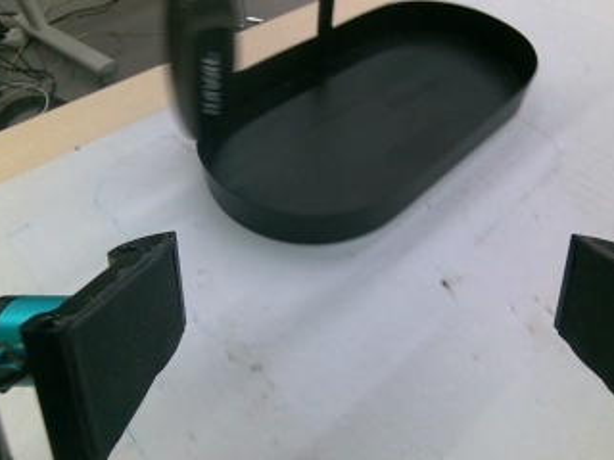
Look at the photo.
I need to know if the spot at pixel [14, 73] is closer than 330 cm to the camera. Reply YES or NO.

YES

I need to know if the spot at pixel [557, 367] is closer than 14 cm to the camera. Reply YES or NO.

NO

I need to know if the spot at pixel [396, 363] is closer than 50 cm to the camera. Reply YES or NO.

YES

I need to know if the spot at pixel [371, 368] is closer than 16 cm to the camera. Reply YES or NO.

NO

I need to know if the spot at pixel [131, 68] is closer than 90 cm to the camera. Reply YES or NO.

NO

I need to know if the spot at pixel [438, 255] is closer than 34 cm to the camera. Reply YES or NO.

YES

